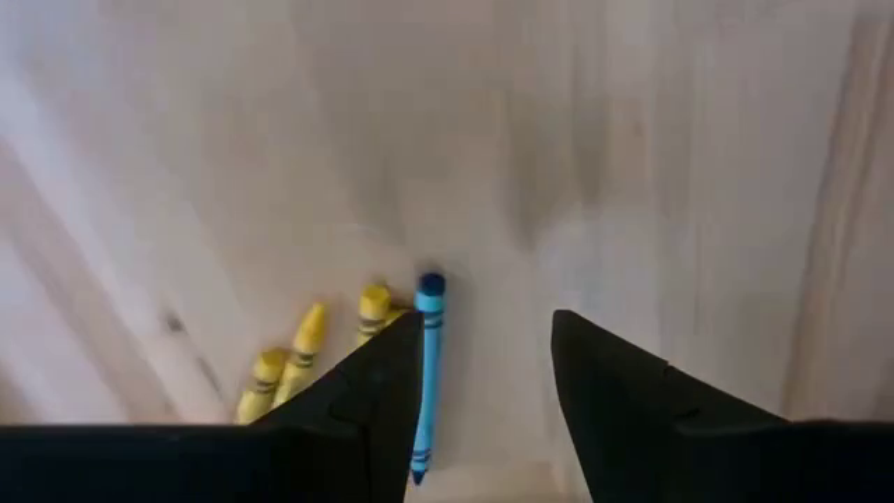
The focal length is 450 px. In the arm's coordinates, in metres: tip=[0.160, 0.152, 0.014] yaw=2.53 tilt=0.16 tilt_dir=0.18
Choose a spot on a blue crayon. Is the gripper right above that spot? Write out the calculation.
Blue crayon: pixel (429, 292)
Going straight down, the gripper lands at: (494, 284)
Offset right in the image: about -0.019 m
Offset up in the image: about -0.001 m
Image right, in the arm's axes = (cos(yaw), sin(yaw)) = (cos(2.53), sin(2.53)) = (-0.819, 0.574)
Image up, in the arm's axes = (-sin(yaw), cos(yaw)) = (-0.574, -0.819)
Move = offset right * image right + offset up * image up = -0.019 * (-0.819, 0.574) + (-0.001) * (-0.574, -0.819) = (0.016, -0.010) m
Target = tip + move = (0.160, 0.152) + (0.016, -0.010) = (0.176, 0.142) m
Distance to move = sqrt(0.016^2 + (-0.010)^2) = 0.019 m
Lined up (within 0.02 m)? 0.019 < 0.02, so yes
